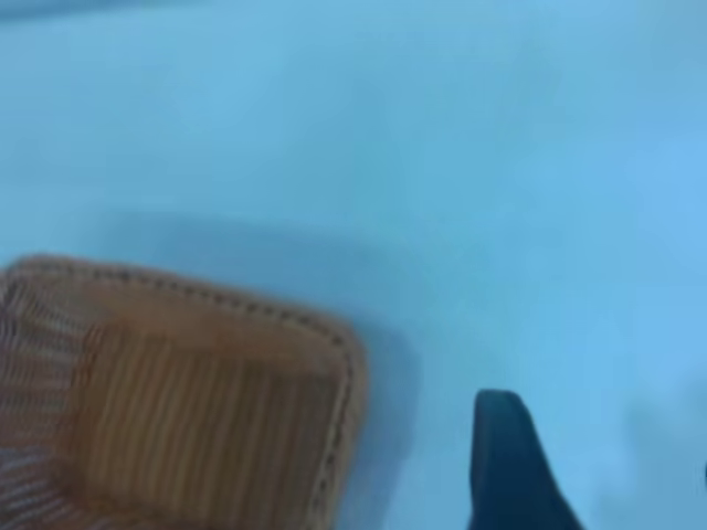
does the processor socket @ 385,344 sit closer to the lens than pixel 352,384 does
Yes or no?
can't see any processor socket
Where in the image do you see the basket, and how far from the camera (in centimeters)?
188,398, 50 centimeters
